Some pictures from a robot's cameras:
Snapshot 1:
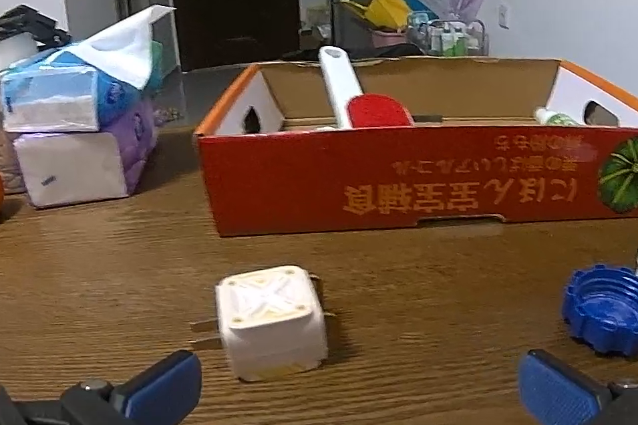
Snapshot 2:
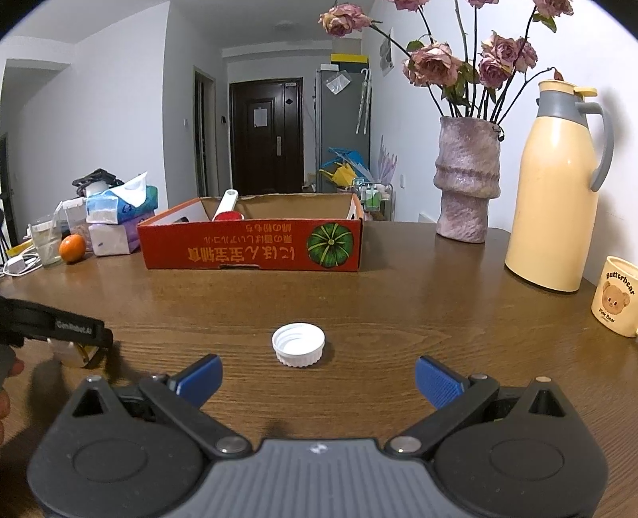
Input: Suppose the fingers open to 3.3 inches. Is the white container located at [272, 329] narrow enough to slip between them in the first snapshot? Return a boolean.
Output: True
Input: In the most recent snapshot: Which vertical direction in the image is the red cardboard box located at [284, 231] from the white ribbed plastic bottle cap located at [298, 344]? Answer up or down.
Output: Up
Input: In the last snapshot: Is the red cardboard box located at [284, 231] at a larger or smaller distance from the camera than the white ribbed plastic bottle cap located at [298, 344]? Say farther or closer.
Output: Farther
